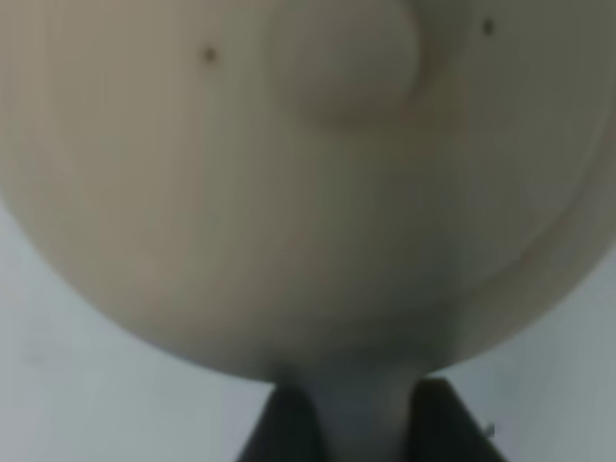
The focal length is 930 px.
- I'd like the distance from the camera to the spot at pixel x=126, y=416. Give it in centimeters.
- 27.1 centimetres
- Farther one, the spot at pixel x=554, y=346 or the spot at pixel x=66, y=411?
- The spot at pixel x=554, y=346
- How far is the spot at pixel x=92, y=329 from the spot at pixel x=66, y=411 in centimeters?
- 2.4 centimetres
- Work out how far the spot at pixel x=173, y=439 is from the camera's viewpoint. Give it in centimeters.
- 27.8 centimetres
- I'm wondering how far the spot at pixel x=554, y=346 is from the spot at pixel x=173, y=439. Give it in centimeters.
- 13.3 centimetres
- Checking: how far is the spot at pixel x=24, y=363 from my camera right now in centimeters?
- 25.8 centimetres
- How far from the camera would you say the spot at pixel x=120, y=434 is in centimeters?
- 27.2 centimetres
